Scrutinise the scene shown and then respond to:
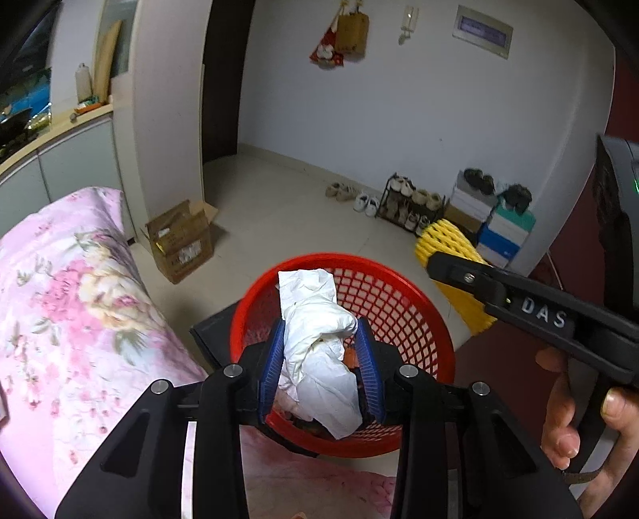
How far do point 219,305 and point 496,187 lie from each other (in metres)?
1.71

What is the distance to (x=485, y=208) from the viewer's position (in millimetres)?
1245

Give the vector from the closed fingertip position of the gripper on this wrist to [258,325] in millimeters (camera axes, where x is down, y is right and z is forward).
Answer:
(22, -58, 94)

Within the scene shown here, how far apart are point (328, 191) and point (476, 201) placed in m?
1.03

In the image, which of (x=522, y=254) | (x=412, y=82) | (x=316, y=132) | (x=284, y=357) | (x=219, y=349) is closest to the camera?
(x=284, y=357)

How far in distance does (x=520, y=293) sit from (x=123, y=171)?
126.6 cm

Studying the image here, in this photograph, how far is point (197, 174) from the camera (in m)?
0.98

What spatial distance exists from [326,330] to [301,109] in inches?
80.35

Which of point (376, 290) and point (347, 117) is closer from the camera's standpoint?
point (376, 290)

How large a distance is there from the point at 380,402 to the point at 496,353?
2.535 feet

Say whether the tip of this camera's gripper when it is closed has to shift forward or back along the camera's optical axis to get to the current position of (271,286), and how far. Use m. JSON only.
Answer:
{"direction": "forward", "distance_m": 0.101}

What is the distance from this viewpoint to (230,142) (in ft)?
6.69

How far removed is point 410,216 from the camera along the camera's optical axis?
60.10 inches

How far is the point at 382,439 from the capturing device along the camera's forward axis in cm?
14.4

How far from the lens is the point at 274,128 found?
189.9cm

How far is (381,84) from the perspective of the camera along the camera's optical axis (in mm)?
1303

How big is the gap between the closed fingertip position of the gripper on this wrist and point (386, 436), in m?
0.12

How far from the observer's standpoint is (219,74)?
1.46m

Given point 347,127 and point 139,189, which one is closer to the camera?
point 139,189

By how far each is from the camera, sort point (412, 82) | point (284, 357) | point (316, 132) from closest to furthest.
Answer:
1. point (284, 357)
2. point (412, 82)
3. point (316, 132)

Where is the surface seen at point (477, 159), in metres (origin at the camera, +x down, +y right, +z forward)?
(-0.703, 1.043, 1.278)

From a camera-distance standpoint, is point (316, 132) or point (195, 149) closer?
point (195, 149)

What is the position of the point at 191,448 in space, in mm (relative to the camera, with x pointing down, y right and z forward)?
(105, -74, 97)

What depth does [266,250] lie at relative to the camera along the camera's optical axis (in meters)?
1.23

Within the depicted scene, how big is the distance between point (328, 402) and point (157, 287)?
1112mm

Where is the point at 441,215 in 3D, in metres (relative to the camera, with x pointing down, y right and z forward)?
(-0.320, 0.784, 1.427)

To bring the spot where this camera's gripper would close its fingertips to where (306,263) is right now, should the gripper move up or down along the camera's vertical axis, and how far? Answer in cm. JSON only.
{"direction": "up", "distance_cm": 3.6}
